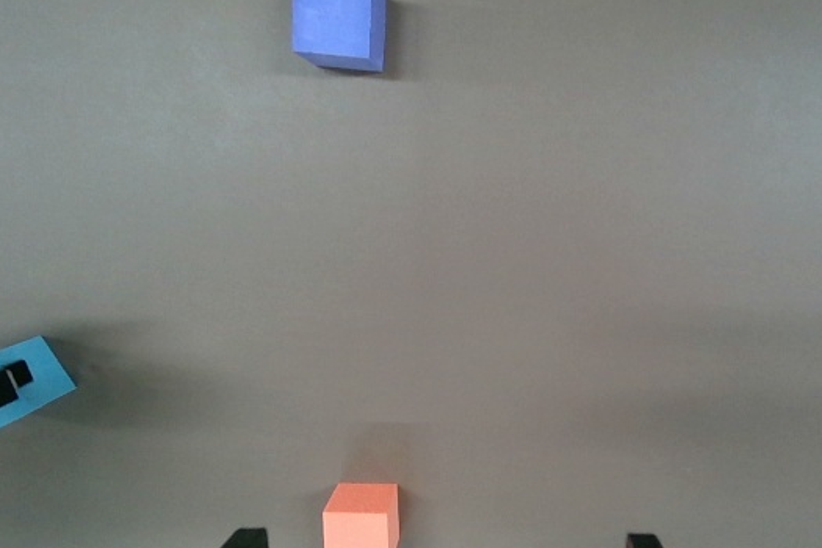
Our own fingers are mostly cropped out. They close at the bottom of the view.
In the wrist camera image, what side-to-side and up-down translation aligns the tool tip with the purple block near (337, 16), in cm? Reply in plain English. For the TCP to aim directly at the purple block near (337, 16), the required in-plane correction is 10.3 cm to the left and 25.6 cm up.
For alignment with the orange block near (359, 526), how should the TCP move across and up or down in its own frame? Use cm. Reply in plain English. To center the orange block near (359, 526) on the tool axis, the gripper moves 10.8 cm to the left and 17.2 cm down.
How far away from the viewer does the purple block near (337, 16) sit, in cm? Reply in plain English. The estimated depth of the purple block near (337, 16) from the camera is 45.3 cm.
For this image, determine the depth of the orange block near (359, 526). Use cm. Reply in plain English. In this image, the depth of the orange block near (359, 526) is roughly 55.6 cm.
